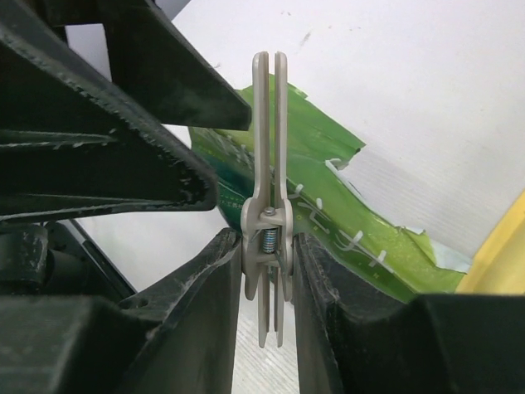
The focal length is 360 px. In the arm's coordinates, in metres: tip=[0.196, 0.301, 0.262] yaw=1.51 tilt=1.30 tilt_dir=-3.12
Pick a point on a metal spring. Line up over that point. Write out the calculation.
Metal spring: pixel (269, 232)
Going straight down, the gripper lands at: (267, 237)
Offset right in the picture ≈ 0.003 m
Offset up in the picture ≈ -0.001 m
Picture right, in the arm's axes = (cos(yaw), sin(yaw)) = (cos(1.51), sin(1.51)) = (0.061, 0.998)
Picture up, in the arm's axes = (-sin(yaw), cos(yaw)) = (-0.998, 0.061)
Move = offset right × picture right + offset up × picture up = 0.003 × (0.061, 0.998) + (-0.001) × (-0.998, 0.061) = (0.001, 0.003) m
New position = tip + move = (0.196, 0.301) + (0.001, 0.003) = (0.197, 0.304) m
Length of the move = √(0.001² + 0.003²) = 0.003 m
Already lined up (within 0.02 m)? 0.003 < 0.02, so yes
